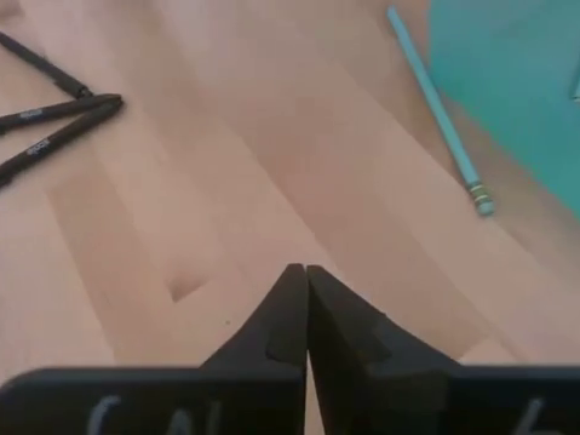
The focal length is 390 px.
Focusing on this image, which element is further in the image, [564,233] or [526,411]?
[564,233]

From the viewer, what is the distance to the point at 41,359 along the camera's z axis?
23.1cm

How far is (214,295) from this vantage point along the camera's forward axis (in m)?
0.235

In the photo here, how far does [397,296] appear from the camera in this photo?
223 millimetres

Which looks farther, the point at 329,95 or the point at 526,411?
the point at 329,95

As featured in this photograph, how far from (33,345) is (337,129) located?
0.240 meters

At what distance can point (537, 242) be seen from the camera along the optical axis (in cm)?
22.6

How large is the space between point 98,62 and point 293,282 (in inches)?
12.71

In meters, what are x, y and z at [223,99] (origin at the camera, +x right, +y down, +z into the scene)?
(-0.050, -0.088, 0.294)

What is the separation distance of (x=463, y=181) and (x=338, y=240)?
0.283ft

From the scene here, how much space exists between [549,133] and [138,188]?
0.252 m

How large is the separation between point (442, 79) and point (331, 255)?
0.140m

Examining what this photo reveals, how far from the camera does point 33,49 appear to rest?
343 millimetres

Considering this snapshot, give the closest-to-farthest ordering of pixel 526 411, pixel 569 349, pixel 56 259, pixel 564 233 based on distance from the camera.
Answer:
pixel 526 411 < pixel 569 349 < pixel 564 233 < pixel 56 259

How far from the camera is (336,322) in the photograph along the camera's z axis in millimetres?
73

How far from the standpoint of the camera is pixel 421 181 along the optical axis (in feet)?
0.817

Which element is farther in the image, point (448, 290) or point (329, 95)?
point (329, 95)

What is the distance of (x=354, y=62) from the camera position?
0.293 metres

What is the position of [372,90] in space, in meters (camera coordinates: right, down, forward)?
(0.058, -0.090, 0.281)

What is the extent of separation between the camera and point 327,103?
28.1 cm

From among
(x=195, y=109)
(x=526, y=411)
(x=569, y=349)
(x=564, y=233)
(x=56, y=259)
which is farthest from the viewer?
(x=195, y=109)

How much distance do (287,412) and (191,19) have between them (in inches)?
14.20

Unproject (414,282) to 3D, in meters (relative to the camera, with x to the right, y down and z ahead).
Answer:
(0.070, 0.037, 0.225)
